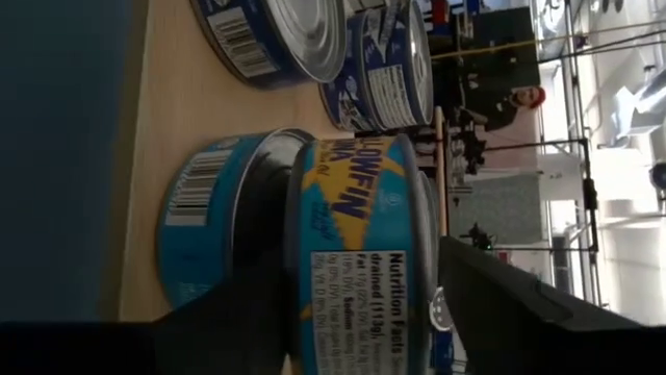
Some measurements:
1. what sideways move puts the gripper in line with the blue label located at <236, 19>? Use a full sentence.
The lateral offset of the blue label located at <236, 19> from the gripper fingertips is 4.8 cm left.
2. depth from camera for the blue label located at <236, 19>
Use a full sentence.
From where the picture was taken, the blue label located at <236, 19> is about 12.8 cm away.
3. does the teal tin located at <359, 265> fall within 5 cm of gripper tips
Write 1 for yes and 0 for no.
1
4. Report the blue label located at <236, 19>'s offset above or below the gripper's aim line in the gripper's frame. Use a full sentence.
The gripper's vertical error to the blue label located at <236, 19>, expressed in its own frame, is 7.1 cm up.
